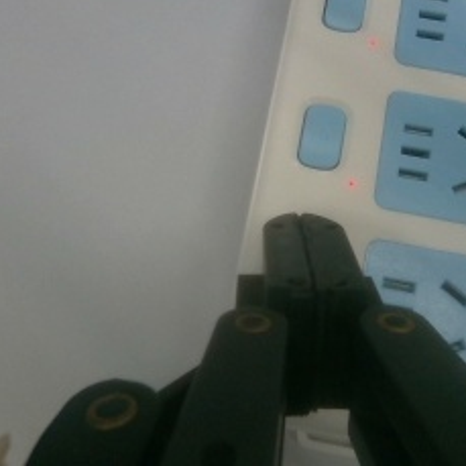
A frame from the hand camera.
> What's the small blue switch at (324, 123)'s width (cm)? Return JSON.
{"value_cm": 1.2}
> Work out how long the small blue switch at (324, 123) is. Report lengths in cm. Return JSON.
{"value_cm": 1.8}
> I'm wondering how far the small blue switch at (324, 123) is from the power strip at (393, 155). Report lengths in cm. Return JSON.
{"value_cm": 2.1}
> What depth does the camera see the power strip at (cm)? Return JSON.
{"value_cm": 12.0}
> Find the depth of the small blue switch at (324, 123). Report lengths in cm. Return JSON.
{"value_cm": 12.3}
